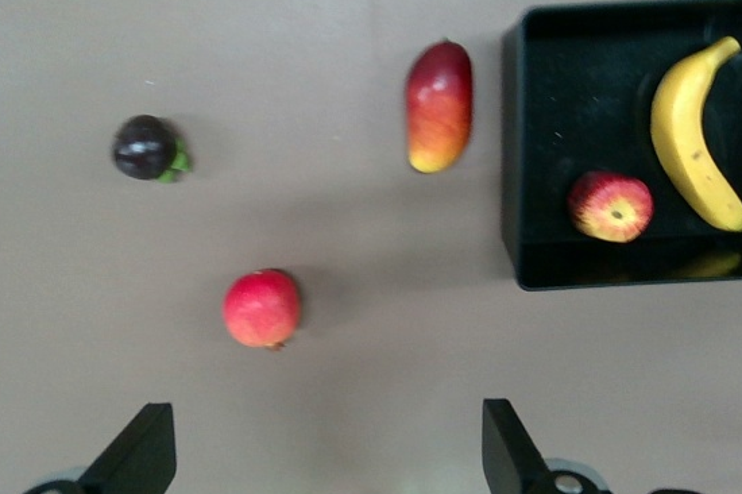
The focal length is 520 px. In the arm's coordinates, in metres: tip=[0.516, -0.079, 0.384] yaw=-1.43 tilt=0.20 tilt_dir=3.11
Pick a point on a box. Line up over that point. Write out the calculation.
Box: at (518, 155)
Where the gripper would land: (366, 168)
Error right in the image ~ 0.131 m
Error up in the image ~ 0.028 m
Image right, in the arm's axes = (cos(yaw), sin(yaw)) = (cos(-1.43), sin(-1.43)) = (0.140, -0.990)
Image up, in the arm's axes = (-sin(yaw), cos(yaw)) = (0.990, 0.140)
Move = error right * image right + error up * image up = 0.131 * (0.140, -0.990) + 0.028 * (0.990, 0.140) = (0.046, -0.126) m
Goal = tip + move = (0.516, -0.079) + (0.046, -0.126) = (0.562, -0.205) m
Length of the move = sqrt(0.046**2 + (-0.126)**2) = 0.134 m
Lined up before the move (within 0.02 m)? 0.134 >= 0.02, so no
